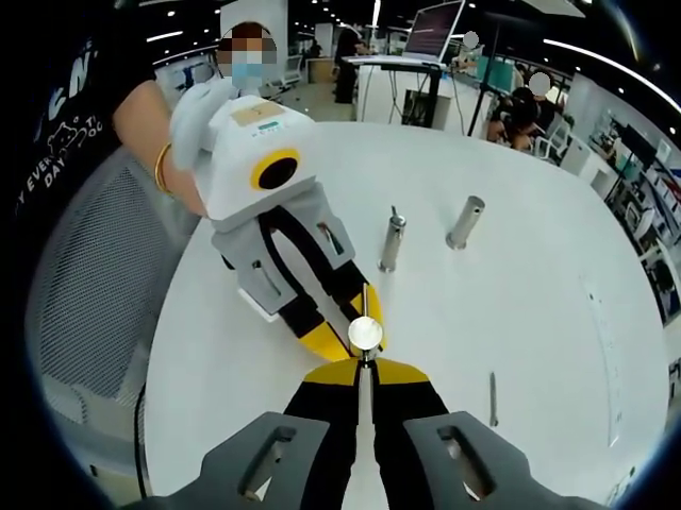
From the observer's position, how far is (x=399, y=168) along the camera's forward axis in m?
0.339

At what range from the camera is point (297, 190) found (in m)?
0.139

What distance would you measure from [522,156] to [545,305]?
1.682ft

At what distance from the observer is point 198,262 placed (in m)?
0.217

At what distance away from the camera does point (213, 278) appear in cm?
20.6

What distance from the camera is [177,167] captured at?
81 millimetres

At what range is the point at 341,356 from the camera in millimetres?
133

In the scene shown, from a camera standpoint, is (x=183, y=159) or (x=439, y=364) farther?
(x=439, y=364)

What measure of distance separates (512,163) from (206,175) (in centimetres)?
59.7

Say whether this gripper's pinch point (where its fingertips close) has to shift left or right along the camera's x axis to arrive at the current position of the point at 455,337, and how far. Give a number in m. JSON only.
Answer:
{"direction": "right", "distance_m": 0.087}

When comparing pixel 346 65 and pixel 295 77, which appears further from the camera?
pixel 295 77

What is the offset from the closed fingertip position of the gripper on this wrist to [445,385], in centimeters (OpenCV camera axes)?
(7.1, 4.2, 2.9)

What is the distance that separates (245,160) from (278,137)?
18 millimetres

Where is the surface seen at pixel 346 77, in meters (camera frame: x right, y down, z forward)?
(-0.128, -2.798, 2.628)

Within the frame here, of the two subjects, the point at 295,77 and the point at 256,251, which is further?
the point at 295,77

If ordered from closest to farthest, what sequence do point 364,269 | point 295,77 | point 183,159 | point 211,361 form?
point 183,159 < point 211,361 < point 364,269 < point 295,77

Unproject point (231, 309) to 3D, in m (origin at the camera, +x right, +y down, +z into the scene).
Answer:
(-0.116, 0.048, 0.187)

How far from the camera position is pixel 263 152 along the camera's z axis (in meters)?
0.084

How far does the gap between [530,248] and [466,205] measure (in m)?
0.149

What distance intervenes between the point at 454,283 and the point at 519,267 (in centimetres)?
10.7

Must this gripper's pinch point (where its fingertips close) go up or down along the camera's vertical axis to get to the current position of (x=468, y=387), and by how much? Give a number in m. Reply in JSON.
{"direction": "down", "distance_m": 0.047}

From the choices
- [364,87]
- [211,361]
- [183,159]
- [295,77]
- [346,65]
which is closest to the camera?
[183,159]

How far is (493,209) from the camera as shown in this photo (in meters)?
0.293

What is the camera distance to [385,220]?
0.866ft

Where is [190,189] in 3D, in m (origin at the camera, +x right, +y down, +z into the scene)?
(-0.100, -0.043, 0.107)

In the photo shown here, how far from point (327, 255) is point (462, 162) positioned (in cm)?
37.4

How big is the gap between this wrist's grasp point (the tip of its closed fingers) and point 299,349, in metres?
0.068
